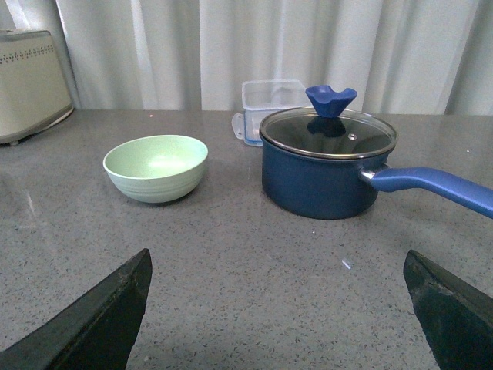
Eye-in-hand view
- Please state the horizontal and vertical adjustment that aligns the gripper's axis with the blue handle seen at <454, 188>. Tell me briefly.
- Move 166 mm right and 58 mm down.
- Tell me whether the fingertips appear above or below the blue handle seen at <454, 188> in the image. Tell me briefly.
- The fingertips appear below the blue handle seen at <454, 188> in the image.
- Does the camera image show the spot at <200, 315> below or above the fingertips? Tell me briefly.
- The spot at <200, 315> appears below the fingertips in the camera image.
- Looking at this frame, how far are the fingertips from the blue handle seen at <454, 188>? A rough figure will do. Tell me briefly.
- Distance is 229 mm.
